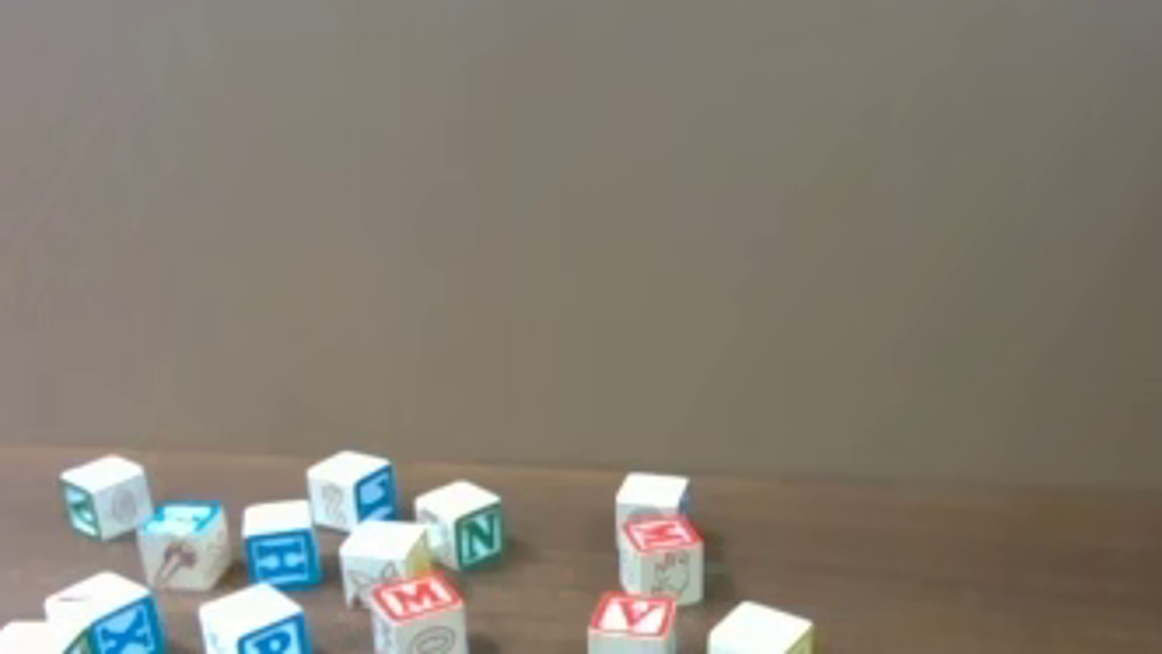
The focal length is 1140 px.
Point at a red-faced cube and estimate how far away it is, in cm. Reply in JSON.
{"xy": [414, 606], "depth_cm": 44.6}
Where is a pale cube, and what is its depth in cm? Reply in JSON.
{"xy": [103, 487], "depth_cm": 55.6}
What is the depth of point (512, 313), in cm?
61.0
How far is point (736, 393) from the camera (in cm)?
61.6
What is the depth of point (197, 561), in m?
0.513
